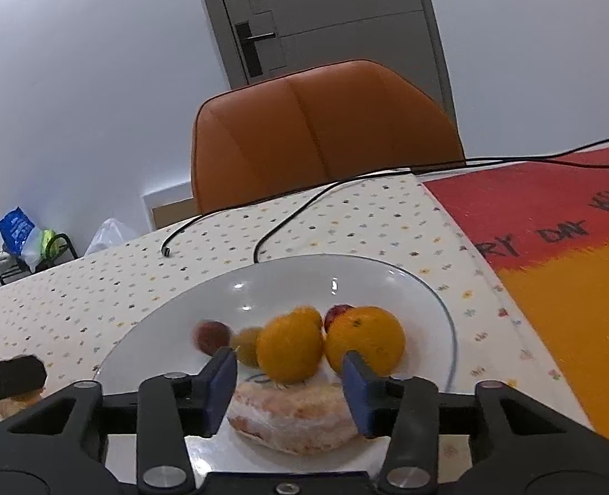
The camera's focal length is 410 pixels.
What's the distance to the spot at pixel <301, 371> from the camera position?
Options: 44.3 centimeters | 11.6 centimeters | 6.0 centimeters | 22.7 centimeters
22.7 centimeters
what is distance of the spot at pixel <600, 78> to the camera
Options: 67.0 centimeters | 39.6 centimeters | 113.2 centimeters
67.0 centimeters
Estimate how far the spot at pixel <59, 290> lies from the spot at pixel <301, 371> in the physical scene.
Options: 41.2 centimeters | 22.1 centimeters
41.2 centimeters
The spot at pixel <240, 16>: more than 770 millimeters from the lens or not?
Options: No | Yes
Yes
